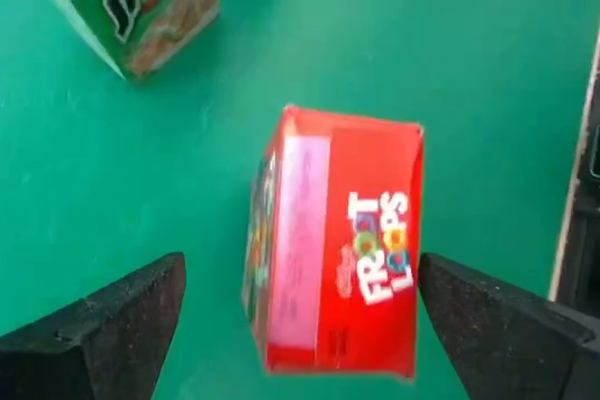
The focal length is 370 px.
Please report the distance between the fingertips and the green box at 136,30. It's 13.9 cm.
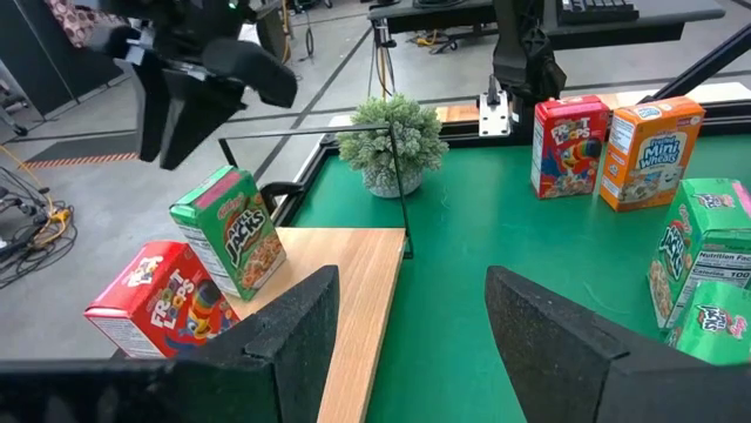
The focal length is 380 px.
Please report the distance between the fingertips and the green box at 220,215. It's 29.2 cm.
